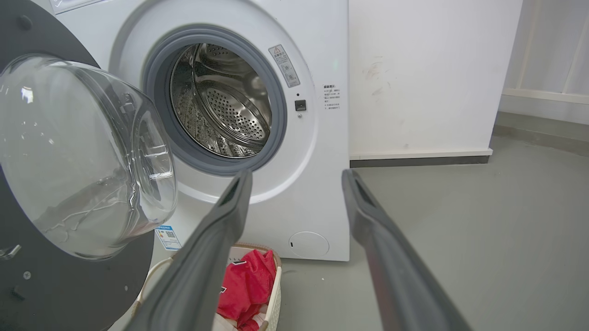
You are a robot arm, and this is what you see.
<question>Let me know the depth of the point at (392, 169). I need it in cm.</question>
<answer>110.8 cm</answer>
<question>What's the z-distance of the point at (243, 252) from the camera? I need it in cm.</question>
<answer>59.8 cm</answer>
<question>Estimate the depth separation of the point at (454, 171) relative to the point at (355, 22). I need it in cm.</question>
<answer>15.8 cm</answer>
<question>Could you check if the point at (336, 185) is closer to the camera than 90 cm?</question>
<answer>Yes</answer>
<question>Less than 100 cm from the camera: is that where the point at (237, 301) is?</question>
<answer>Yes</answer>
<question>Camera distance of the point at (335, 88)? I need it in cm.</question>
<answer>42.8 cm</answer>
